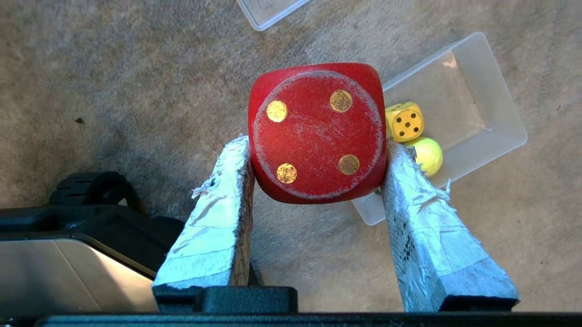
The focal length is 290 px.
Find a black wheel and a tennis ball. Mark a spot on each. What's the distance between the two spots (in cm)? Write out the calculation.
Black wheel: pixel (87, 187), depth ≈ 42.4 cm
Tennis ball: pixel (429, 151), depth ≈ 44.2 cm
Offset across the image ≈ 50.9 cm
Depth offset = 44.2 − 42.4 = 1.8 cm
Total distance = √(offset across the image² + depth offset²) = √(50.9² + 1.8²) = 50.9 cm
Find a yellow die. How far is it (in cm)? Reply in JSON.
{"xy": [405, 121], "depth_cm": 43.5}
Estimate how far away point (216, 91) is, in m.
0.48
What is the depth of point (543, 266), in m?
0.57
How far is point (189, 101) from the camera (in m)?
0.49
